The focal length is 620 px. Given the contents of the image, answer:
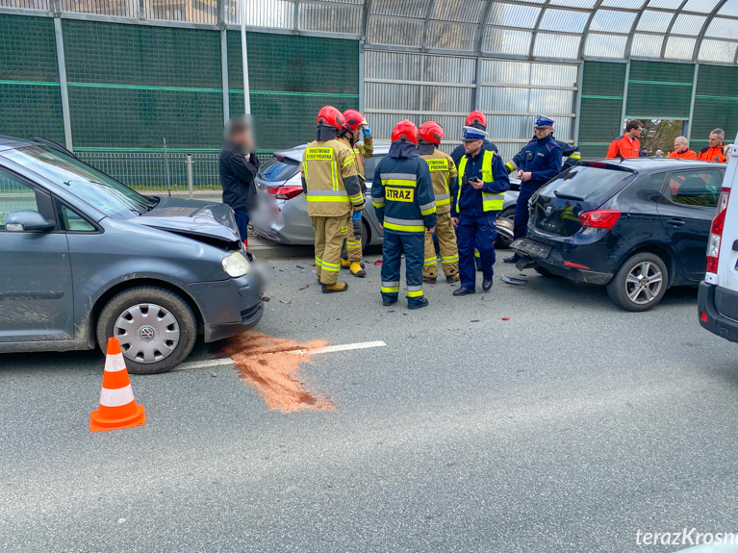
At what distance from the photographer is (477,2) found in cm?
1565

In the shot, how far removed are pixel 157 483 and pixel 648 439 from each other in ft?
9.49

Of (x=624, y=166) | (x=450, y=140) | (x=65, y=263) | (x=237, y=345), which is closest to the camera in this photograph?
(x=65, y=263)

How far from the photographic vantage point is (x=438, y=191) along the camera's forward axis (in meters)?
7.57

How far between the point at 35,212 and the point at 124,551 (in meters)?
2.66

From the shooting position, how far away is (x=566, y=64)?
17478 millimetres

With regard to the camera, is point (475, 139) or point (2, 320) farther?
point (475, 139)

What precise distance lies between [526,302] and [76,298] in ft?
15.2

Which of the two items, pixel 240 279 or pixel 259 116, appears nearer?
pixel 240 279

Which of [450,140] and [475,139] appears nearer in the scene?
[475,139]

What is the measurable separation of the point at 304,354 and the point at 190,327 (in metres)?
1.01

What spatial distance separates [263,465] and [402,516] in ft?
2.92

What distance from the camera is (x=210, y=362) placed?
499 cm

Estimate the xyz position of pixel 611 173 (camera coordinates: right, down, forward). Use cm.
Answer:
(262, -111, 671)

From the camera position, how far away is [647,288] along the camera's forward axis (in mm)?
6580

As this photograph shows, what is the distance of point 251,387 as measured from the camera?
14.8 feet

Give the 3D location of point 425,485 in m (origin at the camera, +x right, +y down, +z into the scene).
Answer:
(0.30, 1.11, 3.29)

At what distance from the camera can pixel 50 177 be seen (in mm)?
4576

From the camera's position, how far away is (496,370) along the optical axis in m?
4.90

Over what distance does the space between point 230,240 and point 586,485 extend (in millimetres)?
3108

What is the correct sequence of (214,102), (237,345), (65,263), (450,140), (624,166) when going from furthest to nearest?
(450,140)
(214,102)
(624,166)
(237,345)
(65,263)

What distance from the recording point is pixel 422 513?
305 centimetres

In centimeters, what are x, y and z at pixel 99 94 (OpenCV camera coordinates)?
(-579, -391, 1320)
